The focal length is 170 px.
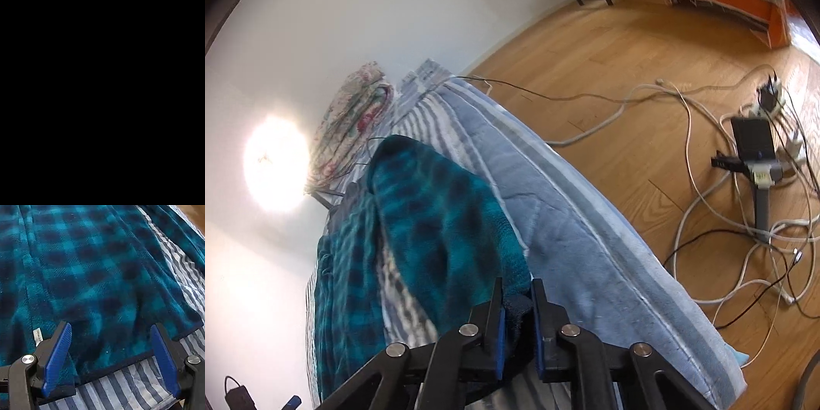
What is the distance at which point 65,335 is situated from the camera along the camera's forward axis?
0.108m

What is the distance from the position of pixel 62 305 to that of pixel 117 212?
26.3cm

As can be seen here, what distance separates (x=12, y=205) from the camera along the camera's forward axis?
270mm

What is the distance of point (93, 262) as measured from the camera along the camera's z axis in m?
0.279

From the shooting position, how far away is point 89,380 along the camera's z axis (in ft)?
0.685

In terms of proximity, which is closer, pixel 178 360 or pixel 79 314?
pixel 178 360

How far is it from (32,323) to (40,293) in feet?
0.136

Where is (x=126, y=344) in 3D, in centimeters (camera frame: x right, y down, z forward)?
(3.3, 5.2, 23.7)

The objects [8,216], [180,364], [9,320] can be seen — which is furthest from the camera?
[8,216]

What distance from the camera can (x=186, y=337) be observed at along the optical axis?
28.8 centimetres

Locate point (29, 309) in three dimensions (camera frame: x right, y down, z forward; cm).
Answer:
(-8.8, 0.5, 19.7)

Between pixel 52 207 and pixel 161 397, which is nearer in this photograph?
pixel 161 397

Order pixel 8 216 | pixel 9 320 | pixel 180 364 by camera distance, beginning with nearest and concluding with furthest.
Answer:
pixel 180 364 < pixel 9 320 < pixel 8 216

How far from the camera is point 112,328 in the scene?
239 mm

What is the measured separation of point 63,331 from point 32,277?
14.3 cm

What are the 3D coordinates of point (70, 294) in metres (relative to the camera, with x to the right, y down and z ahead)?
(-0.046, -0.018, 0.247)

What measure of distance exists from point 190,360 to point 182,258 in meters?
0.354

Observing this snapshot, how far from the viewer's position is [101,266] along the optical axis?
0.279m

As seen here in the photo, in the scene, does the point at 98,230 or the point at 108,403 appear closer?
the point at 108,403

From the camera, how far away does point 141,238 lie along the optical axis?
0.338 m

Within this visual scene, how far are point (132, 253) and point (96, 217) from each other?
0.122 meters

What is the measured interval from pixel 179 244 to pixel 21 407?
435mm

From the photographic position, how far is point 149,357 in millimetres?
253
